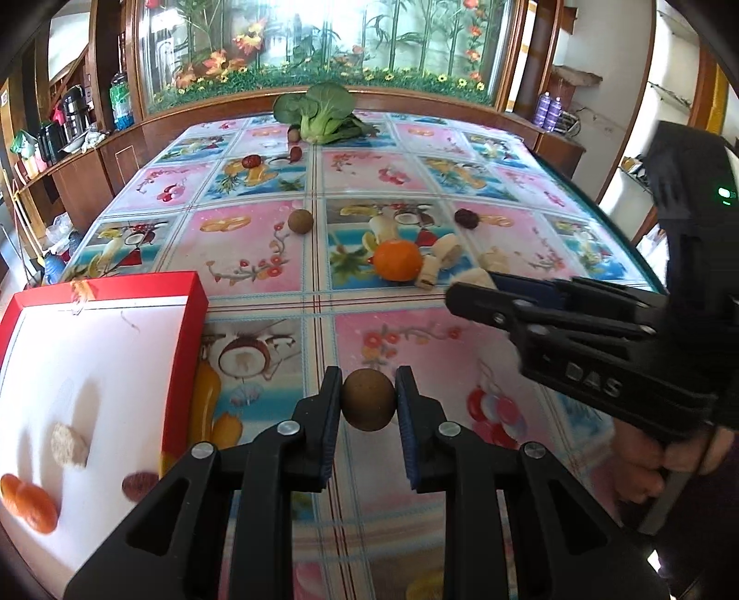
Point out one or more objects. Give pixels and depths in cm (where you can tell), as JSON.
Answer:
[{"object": "round brown longan", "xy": [368, 399], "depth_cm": 10.3}, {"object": "dark red date", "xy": [139, 485]}, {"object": "red box", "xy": [185, 351], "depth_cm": 12.8}]

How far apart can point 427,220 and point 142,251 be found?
286mm

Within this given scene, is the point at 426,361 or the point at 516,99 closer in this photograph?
the point at 426,361

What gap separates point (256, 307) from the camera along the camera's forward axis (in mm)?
185

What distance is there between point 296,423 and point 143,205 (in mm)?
347

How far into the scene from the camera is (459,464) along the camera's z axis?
0.203ft

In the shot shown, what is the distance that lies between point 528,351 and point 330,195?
0.847 ft

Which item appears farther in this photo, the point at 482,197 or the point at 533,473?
the point at 482,197

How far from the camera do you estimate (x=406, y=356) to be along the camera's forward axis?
0.564 ft

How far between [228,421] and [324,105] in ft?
1.370

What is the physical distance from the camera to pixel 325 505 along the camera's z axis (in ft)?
0.362

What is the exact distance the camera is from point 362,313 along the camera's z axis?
0.190 m

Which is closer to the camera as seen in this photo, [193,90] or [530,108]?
[193,90]

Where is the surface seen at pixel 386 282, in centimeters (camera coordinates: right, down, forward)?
(1.5, -1.7, 21.1)

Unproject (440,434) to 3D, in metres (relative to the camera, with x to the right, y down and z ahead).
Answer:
(0.021, 0.037, 0.074)

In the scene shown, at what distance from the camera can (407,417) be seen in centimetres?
8.5

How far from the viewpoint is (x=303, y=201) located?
27.3 centimetres

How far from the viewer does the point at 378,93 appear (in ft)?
3.246
